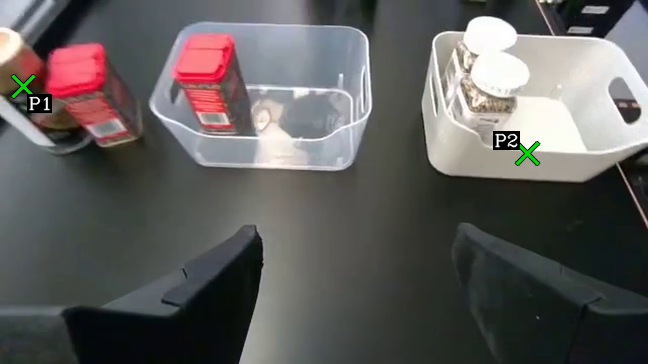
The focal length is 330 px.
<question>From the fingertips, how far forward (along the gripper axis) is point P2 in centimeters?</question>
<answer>19.8cm</answer>
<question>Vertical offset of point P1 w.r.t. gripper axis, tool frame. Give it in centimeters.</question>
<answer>4.1cm up</answer>
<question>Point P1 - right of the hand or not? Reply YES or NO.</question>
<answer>NO</answer>
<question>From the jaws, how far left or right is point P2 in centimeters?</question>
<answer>17.4cm to the right</answer>
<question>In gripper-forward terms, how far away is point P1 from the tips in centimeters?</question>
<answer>22.3cm</answer>
